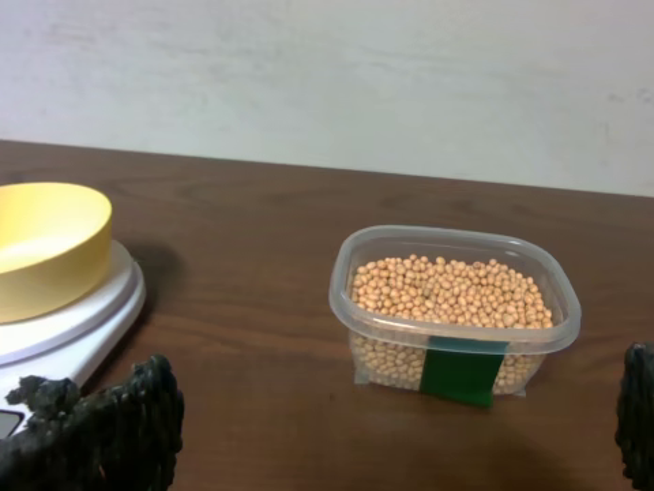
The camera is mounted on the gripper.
Query: To move the white scale @ (55, 347) toward the frame edge it is already nearest, should the wrist yaw right or left?
Result: Right
Query: If the robot turns its camera a little to the right, does the white scale @ (55, 347) move toward the middle of the view?
Result: No
